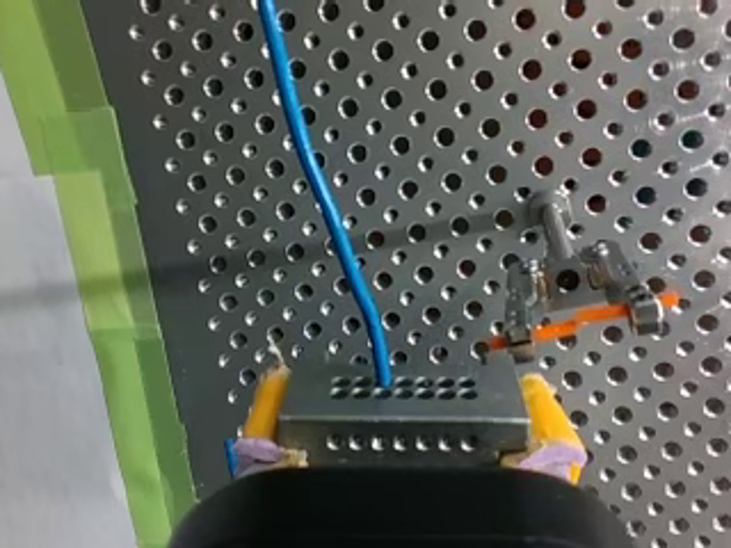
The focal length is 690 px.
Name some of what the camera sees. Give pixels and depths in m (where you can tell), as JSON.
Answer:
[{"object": "clip", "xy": [576, 291], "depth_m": 0.186}, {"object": "grey connector", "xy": [394, 393]}]

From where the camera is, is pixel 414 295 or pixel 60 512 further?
pixel 60 512

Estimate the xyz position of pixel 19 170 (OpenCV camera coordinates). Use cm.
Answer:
(-17.2, -5.2, 35.4)

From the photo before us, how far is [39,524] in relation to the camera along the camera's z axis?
16.43 inches

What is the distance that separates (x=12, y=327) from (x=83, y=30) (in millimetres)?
164

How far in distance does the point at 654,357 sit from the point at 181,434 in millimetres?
244

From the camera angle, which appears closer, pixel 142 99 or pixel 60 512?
pixel 142 99

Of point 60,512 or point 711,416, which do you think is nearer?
point 711,416

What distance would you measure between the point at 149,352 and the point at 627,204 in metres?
0.246

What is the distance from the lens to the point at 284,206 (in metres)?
0.331

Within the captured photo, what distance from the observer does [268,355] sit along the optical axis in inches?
13.74

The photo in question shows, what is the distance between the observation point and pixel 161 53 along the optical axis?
0.325 m

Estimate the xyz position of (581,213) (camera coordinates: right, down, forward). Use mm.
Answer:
(95, -27, 299)

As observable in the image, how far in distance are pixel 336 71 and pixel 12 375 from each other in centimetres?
25.1

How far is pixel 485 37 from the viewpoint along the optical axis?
291 millimetres

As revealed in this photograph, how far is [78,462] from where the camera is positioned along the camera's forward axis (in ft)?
1.298

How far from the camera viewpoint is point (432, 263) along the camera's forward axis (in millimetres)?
319

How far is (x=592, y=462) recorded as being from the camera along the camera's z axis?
1.070 ft
